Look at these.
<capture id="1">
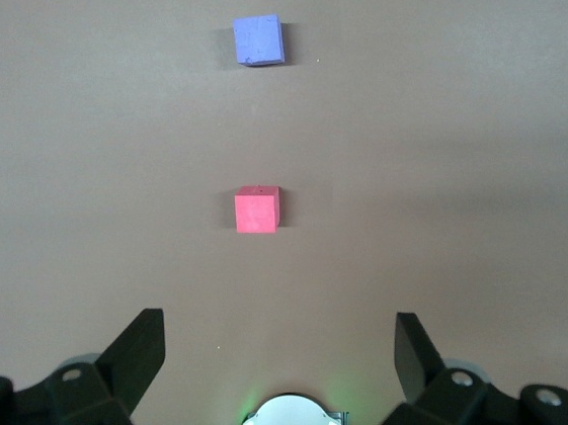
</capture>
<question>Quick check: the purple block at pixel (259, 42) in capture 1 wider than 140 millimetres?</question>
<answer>nope</answer>
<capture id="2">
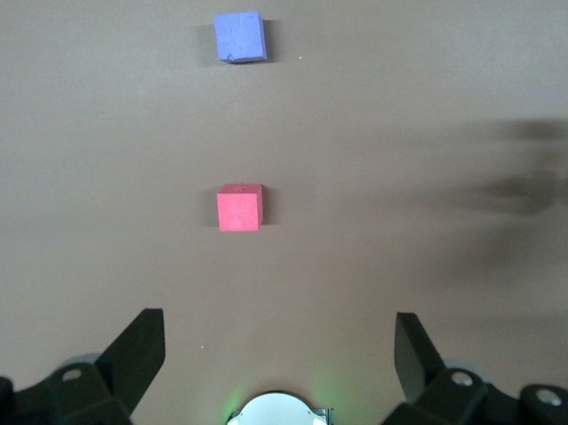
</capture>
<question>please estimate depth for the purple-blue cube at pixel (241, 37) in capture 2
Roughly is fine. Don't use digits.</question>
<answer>five hundred thirty-three millimetres</answer>
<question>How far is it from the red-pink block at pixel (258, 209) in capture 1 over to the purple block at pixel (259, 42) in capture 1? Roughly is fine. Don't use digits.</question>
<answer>two hundred forty millimetres</answer>
